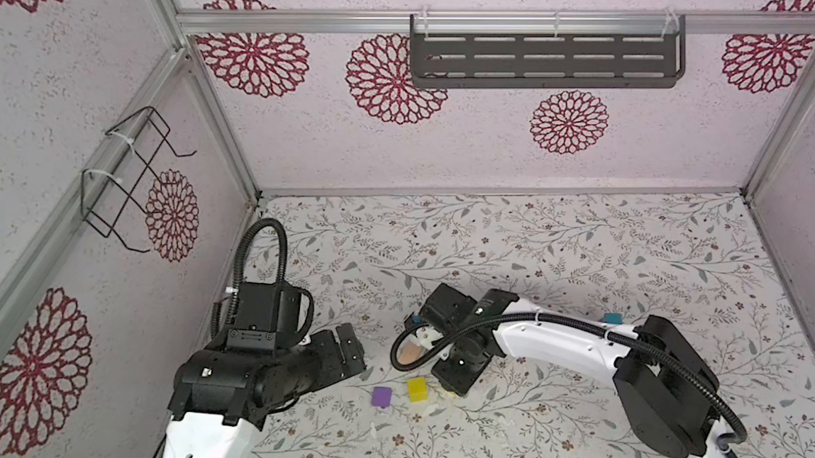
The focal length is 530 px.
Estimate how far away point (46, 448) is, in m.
0.687
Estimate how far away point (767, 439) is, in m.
0.876
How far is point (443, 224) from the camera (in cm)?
118.0
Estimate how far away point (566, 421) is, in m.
0.895
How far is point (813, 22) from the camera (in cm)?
95.2
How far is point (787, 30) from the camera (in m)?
0.973
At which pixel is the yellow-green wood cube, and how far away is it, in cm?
(418, 391), 91.9 cm
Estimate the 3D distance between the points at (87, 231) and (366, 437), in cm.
50.8
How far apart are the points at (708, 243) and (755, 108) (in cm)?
30.0
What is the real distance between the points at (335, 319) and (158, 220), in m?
0.356
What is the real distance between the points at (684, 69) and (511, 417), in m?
0.675
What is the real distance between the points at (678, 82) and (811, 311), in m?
0.555
